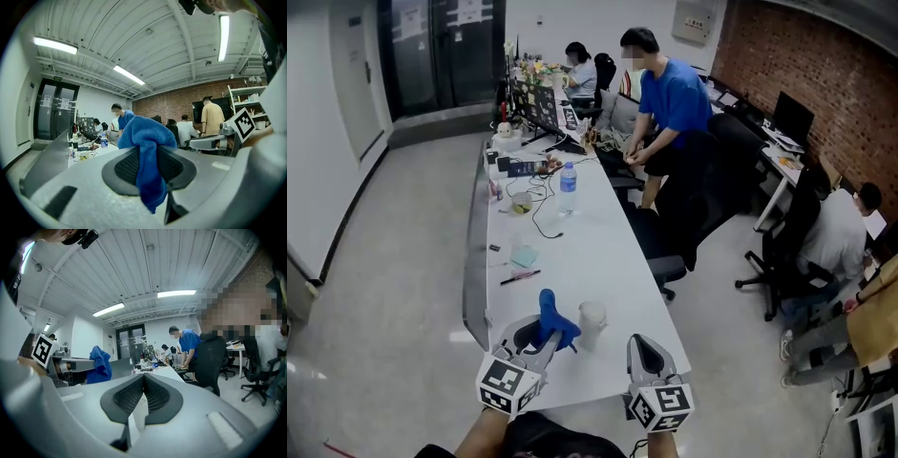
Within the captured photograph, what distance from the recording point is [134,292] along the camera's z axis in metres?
1.867

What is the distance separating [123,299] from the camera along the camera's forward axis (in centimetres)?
209.8

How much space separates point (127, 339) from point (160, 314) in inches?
92.22

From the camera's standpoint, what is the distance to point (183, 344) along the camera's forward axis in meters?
1.220

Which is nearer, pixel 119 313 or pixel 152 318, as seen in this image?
pixel 119 313

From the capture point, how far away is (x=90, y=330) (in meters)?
2.279

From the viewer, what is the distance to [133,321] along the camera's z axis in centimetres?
353.9

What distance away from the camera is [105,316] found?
283.9cm

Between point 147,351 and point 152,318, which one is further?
point 152,318

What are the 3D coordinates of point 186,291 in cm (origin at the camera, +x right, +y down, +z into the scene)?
(120.9, -137.7, 148.8)

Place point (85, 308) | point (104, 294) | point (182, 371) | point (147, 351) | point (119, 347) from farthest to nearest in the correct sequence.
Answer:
1. point (119, 347)
2. point (85, 308)
3. point (104, 294)
4. point (147, 351)
5. point (182, 371)

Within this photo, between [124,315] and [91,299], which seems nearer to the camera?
[91,299]

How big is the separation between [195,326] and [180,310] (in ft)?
3.937

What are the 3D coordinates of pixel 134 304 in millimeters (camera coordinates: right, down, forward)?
(-348, -1381, 2438)

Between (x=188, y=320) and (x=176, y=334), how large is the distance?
9.236 feet

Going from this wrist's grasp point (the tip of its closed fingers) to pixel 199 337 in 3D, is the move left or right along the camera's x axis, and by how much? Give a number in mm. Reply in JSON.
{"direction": "right", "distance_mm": 802}

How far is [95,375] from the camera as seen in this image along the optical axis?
14.4 centimetres

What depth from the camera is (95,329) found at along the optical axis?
2.493m

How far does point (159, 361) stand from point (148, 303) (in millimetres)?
2227

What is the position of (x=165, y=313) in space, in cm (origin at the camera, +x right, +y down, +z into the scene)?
(112.6, -138.0, 321.6)

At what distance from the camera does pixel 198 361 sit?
0.776 m

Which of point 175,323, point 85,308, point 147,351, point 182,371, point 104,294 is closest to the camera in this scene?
point 182,371

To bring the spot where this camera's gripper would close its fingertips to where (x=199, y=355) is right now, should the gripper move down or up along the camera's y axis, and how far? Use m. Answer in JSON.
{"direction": "down", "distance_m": 0.153}

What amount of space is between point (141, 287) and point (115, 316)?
1839 millimetres

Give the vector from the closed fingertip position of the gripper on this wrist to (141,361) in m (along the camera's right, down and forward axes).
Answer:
(-0.039, 0.374, 1.209)

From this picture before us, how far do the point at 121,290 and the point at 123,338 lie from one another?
280.0cm

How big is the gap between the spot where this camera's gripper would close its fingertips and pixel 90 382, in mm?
148
